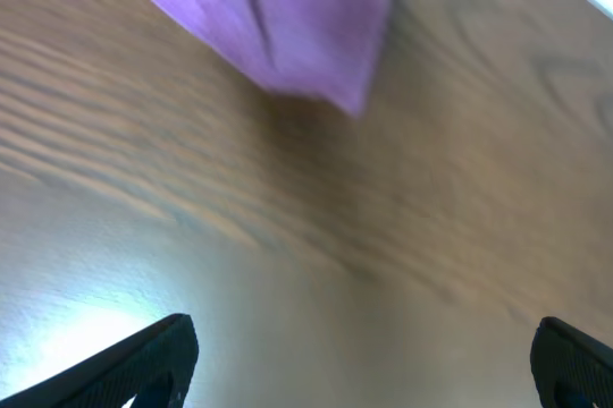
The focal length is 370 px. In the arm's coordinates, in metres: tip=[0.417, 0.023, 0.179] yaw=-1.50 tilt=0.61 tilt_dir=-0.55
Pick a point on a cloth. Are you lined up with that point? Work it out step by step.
Cloth: at (301, 44)
Where the gripper would land if lowered straight down: (261, 255)
Error right in the image ≈ 0.017 m
Error up in the image ≈ 0.143 m
Image right, in the arm's axes = (cos(yaw), sin(yaw)) = (cos(-1.50), sin(-1.50)) = (0.071, -0.997)
Image up, in the arm's axes = (-sin(yaw), cos(yaw)) = (0.997, 0.071)
Move = error right × image right + error up × image up = 0.017 × (0.071, -0.997) + 0.143 × (0.997, 0.071) = (0.144, -0.007) m
Target = tip + move = (0.417, 0.023) + (0.144, -0.007) = (0.561, 0.016) m
Length of the move = √(0.144² + (-0.007)²) = 0.144 m
Lined up (within 0.02 m)? 0.144 ≥ 0.02, so no
